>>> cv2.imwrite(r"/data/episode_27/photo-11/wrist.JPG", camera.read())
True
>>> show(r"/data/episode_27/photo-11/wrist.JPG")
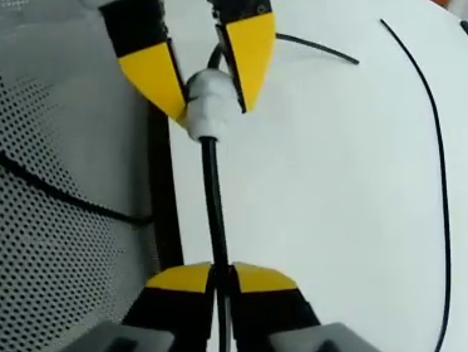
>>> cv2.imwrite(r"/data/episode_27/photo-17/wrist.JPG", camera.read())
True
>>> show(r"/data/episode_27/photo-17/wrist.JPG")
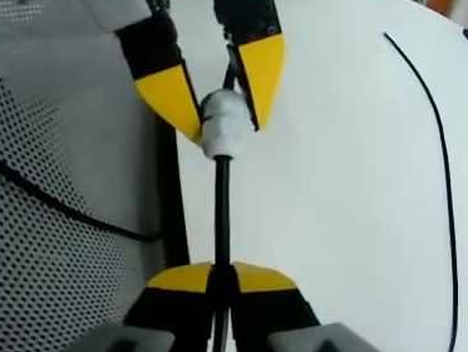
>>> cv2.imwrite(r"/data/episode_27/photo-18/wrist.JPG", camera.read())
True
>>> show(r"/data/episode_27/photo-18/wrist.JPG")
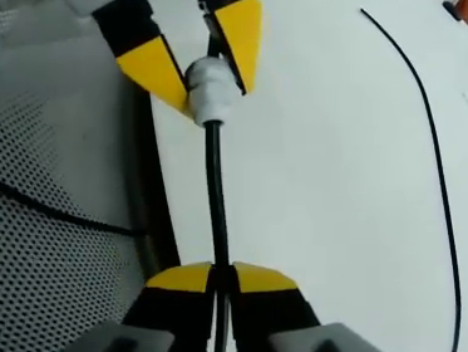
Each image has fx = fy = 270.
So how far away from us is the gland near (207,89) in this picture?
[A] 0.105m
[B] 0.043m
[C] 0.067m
A
